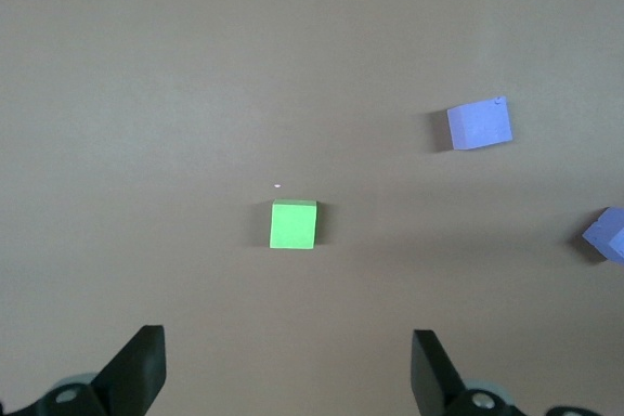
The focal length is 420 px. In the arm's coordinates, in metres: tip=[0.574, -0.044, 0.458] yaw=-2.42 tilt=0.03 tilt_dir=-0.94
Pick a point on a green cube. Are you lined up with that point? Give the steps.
Green cube: at (294, 217)
Where the gripper would land: (307, 220)
Offset right in the image: about -0.018 m
Offset up in the image: about 0.005 m
Image right, in the arm's axes = (cos(yaw), sin(yaw)) = (cos(-2.42), sin(-2.42)) = (-0.751, -0.661)
Image up, in the arm's axes = (-sin(yaw), cos(yaw)) = (0.661, -0.751)
Move = offset right * image right + offset up * image up = -0.018 * (-0.751, -0.661) + 0.005 * (0.661, -0.751) = (0.017, 0.008) m
New position = tip + move = (0.574, -0.044) + (0.017, 0.008) = (0.591, -0.036) m
Distance to move = sqrt(0.017^2 + 0.008^2) = 0.019 m
Lined up (within 0.02 m)? 0.019 < 0.02, so yes
